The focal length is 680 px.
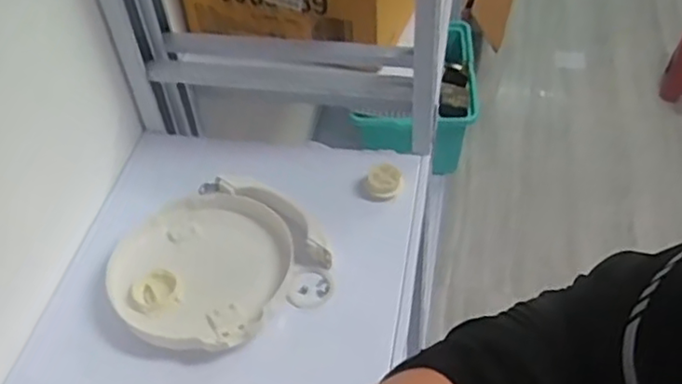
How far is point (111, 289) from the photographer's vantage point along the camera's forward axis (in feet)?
2.526

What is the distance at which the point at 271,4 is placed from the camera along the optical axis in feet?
3.440

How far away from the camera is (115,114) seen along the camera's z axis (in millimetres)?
929

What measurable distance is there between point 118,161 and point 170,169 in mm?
74

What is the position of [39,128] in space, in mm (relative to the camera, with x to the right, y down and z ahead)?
(-372, -79, 839)

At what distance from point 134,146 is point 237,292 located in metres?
0.338

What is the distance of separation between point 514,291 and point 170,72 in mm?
1122

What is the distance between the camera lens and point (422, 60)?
2.978 ft

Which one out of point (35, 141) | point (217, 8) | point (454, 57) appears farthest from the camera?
point (454, 57)

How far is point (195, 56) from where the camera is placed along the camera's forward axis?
3.182 feet

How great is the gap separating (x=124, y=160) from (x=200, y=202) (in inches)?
6.65

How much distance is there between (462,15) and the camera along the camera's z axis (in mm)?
2676

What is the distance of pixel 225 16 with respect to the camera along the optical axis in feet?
3.586

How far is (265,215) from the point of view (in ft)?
2.785

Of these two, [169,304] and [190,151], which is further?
[190,151]

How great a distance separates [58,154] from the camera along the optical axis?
0.876 metres

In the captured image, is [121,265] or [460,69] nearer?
[121,265]

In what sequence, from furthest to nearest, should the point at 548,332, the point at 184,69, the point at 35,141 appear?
the point at 184,69 → the point at 35,141 → the point at 548,332

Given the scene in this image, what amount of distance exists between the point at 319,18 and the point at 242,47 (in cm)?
13.9

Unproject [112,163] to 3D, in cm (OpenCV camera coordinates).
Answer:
(-31.9, -4.0, 94.8)

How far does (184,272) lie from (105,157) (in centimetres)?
24.4

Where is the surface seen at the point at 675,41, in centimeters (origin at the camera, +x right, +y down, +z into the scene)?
(107.5, -48.3, 218.4)
